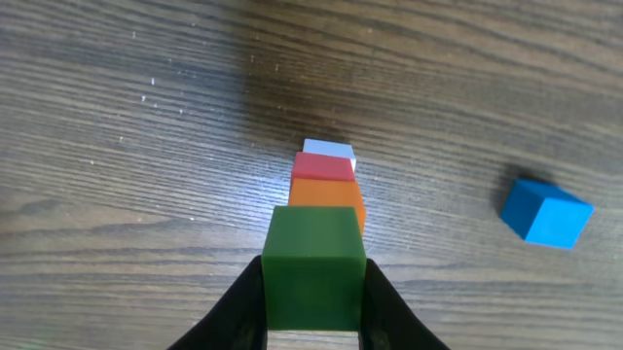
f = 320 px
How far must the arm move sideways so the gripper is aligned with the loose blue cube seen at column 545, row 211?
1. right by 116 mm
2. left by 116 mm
1
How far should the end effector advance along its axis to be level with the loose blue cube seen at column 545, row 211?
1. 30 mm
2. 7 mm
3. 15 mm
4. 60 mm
4
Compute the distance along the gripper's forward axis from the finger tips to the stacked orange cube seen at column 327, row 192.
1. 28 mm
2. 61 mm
1
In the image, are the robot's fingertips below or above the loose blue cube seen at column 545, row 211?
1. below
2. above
1
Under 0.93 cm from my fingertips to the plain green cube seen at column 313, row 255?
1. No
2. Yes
1
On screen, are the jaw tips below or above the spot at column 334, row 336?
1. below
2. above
2
